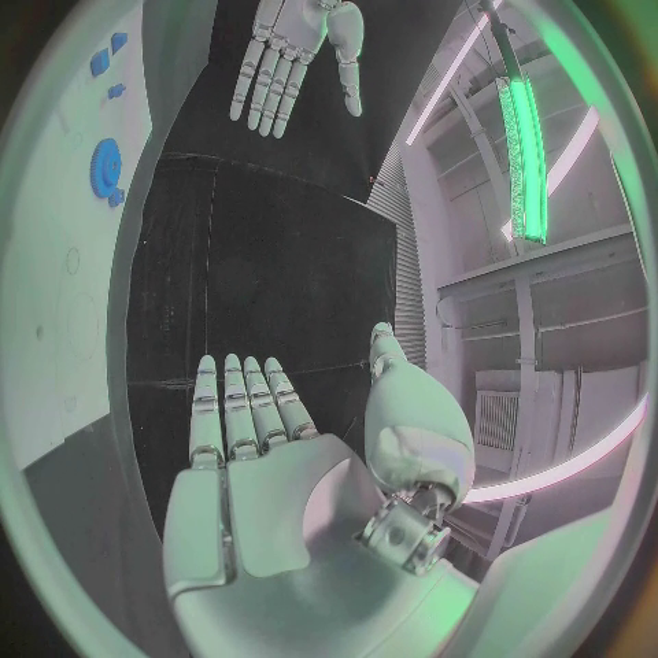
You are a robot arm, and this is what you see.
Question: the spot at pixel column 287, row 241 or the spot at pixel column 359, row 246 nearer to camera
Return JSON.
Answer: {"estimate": "spot at pixel column 287, row 241"}

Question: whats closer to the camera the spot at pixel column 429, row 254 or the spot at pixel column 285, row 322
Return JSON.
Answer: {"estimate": "spot at pixel column 285, row 322"}

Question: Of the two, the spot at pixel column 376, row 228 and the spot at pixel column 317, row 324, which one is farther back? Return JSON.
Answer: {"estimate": "spot at pixel column 376, row 228"}

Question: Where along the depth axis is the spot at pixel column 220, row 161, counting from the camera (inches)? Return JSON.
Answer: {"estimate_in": 26.5}

